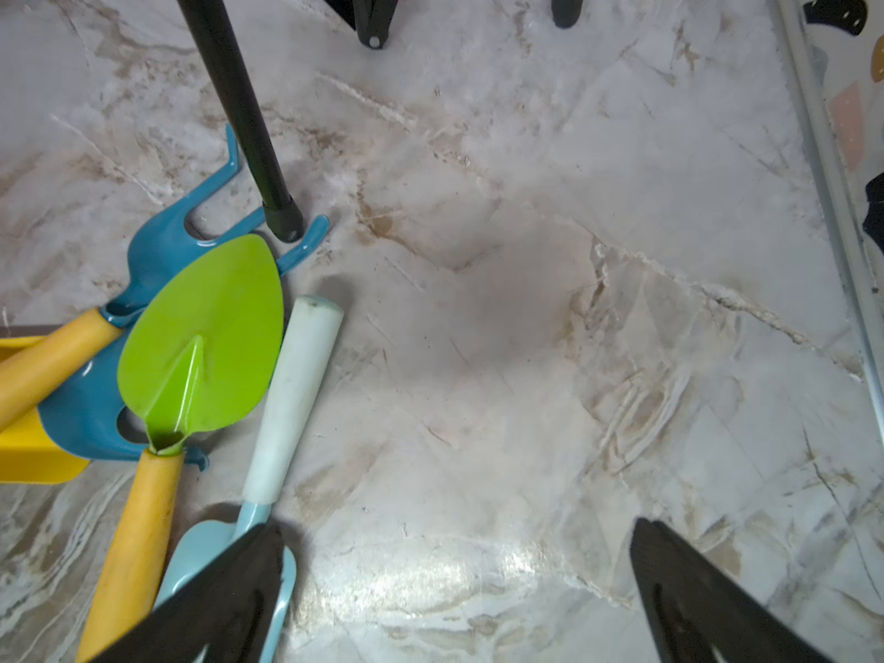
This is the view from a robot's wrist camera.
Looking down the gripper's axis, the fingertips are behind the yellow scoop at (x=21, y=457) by 8.4cm.
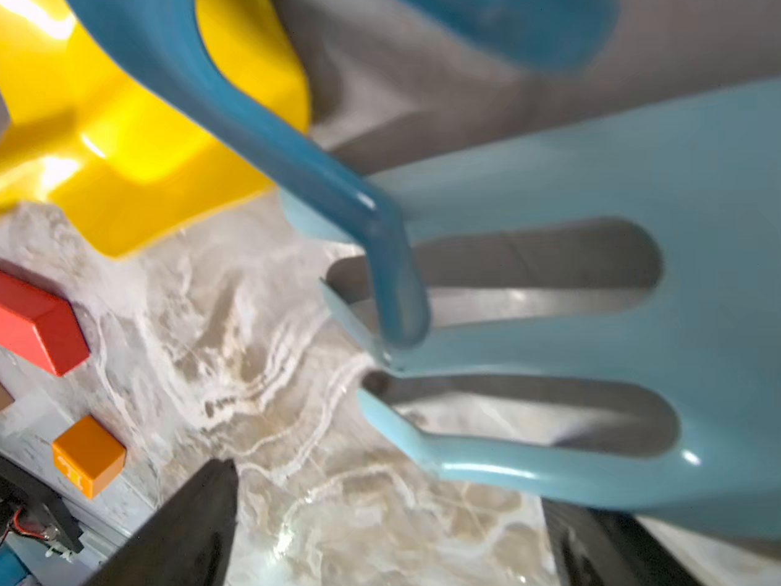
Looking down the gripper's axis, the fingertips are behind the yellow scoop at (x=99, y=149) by 4.2cm.
